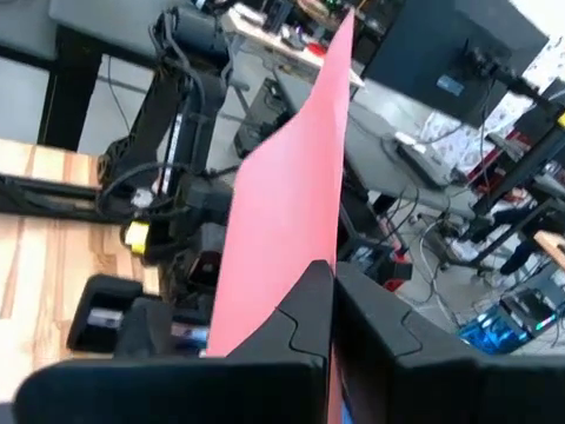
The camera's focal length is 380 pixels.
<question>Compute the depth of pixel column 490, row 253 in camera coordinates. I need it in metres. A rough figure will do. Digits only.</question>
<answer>3.04</answer>
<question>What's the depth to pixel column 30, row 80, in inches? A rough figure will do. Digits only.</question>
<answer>87</answer>
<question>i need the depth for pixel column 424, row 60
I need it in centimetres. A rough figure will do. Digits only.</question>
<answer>110</answer>
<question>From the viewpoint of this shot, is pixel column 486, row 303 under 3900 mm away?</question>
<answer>yes</answer>
